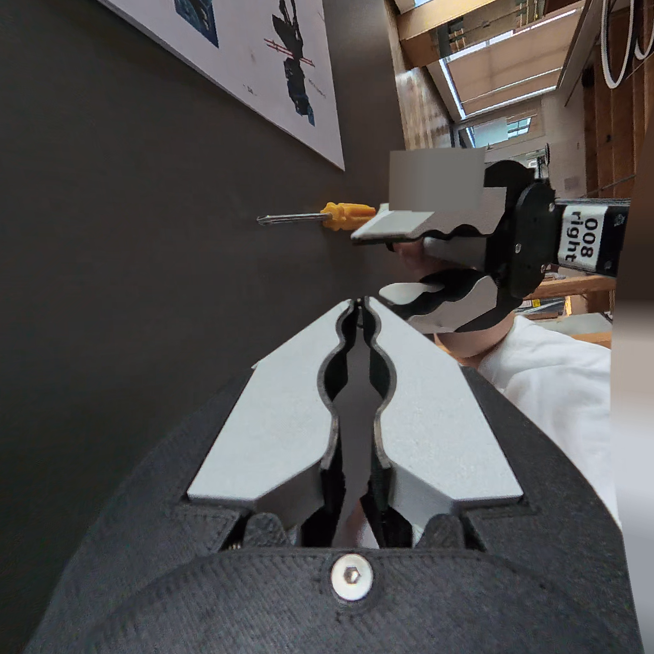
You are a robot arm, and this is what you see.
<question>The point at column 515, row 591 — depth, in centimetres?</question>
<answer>4.5 centimetres.</answer>
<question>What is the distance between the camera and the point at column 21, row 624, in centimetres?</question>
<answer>8.7 centimetres.</answer>
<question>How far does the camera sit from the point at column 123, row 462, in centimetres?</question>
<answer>11.0 centimetres.</answer>
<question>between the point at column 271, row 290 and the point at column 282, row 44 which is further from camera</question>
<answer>The point at column 282, row 44.</answer>
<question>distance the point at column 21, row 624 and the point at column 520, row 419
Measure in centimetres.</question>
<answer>12.3 centimetres.</answer>
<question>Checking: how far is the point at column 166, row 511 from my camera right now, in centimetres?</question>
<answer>6.5 centimetres.</answer>
